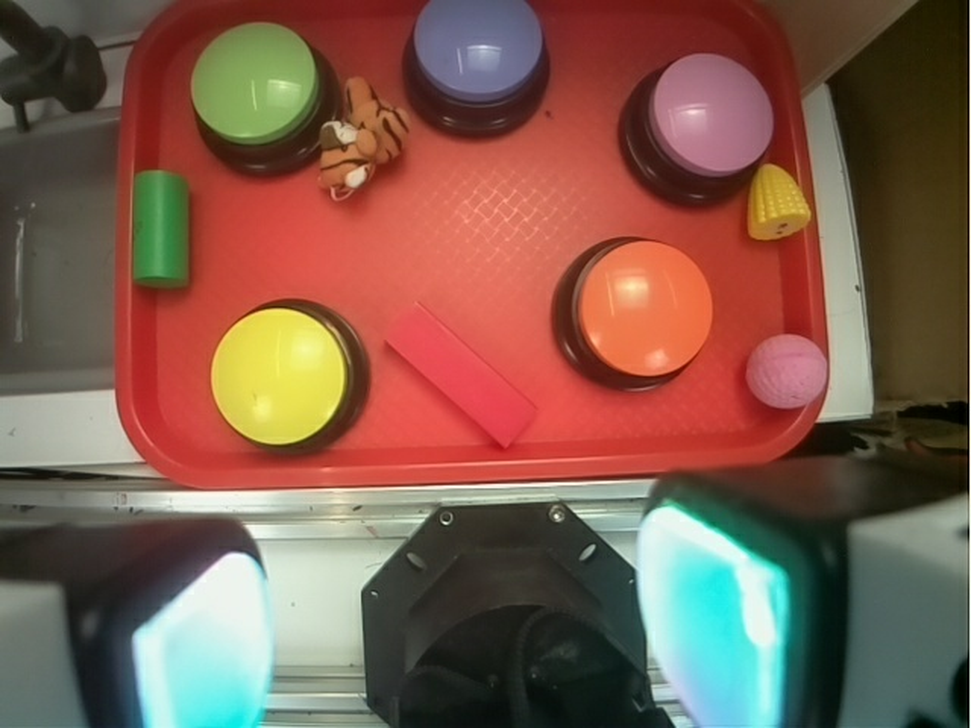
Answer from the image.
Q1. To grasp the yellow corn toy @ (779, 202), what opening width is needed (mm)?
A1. Around 32 mm, I'd say.

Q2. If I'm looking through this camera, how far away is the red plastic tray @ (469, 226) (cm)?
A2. That's 29.7 cm.

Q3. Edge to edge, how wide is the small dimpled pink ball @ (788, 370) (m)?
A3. That'd be about 0.042 m.

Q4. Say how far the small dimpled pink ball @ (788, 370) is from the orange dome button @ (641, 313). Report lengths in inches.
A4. Roughly 3.4 in.

